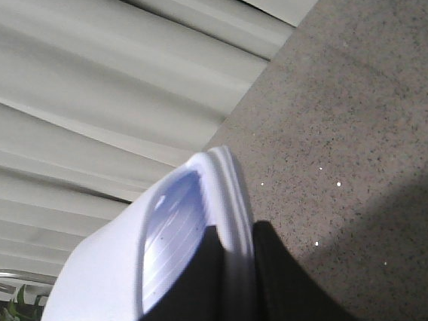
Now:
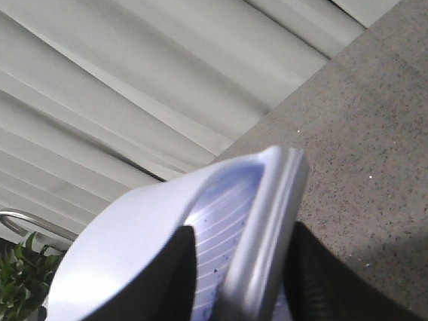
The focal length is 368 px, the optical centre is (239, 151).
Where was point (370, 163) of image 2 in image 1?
[319, 155]
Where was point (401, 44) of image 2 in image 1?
[326, 40]
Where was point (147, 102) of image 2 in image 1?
[105, 134]
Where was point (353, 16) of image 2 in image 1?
[280, 19]
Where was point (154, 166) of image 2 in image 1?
[126, 193]
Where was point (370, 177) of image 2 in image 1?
[320, 169]
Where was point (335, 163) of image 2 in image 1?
[290, 161]
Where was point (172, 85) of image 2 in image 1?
[126, 113]
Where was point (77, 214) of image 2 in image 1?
[61, 257]
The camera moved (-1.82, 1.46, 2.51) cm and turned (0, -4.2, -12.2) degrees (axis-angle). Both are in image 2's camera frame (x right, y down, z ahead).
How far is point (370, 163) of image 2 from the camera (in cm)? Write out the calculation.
Same point in image 1: (319, 155)
Lens distortion: small
With the camera's turn undone = (319, 155) rotated by (0, 4.2, 12.2) degrees = (345, 175)
Shift in x = 345 - 370 = -25 px
Pixels from centre = 345 - 239 = 106 px
Depth = (focal length × move right - pixels from centre × move ahead) / shift = (368 × (-1.82) - 106 × 2.51) / (-25) = (-669.76 - 266.06) / (-25) = -935.82 / (-25) = 37.4 cm
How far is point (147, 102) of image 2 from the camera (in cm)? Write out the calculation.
Same point in image 1: (105, 134)
Lens distortion: small
With the camera's turn undone = (105, 134) rotated by (0, 4.2, 12.2) degrees = (141, 110)
Shift in y = 110 - 102 = 8 px, too small to triangulate
Depth by eye ≈ 76.1 cm
